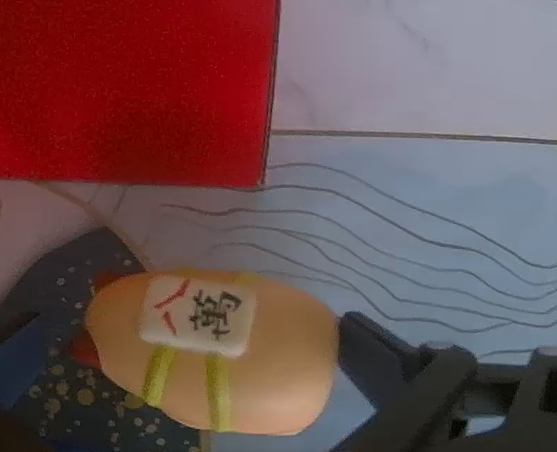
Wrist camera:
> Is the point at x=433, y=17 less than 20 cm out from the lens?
no
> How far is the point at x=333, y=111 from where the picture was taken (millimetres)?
253 mm
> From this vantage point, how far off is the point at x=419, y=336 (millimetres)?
187 mm
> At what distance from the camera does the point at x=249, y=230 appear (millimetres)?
207 mm
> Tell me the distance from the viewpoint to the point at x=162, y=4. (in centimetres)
14.0 cm
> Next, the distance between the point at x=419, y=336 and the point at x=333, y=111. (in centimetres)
12.0 cm
